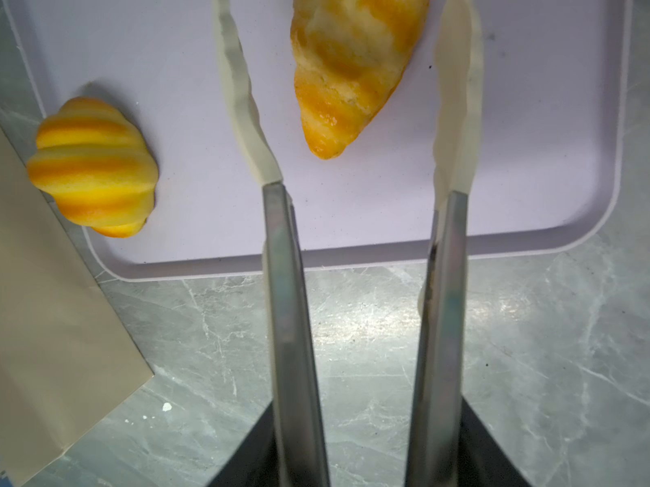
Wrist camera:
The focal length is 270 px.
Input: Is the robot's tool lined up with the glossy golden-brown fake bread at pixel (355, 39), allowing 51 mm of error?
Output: no
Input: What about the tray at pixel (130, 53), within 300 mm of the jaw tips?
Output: yes
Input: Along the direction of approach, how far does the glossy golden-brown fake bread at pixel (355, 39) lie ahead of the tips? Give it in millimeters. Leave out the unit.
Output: 94
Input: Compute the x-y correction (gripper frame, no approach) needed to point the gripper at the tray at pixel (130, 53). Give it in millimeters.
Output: left 165; up 109
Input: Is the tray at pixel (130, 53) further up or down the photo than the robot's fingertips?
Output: up
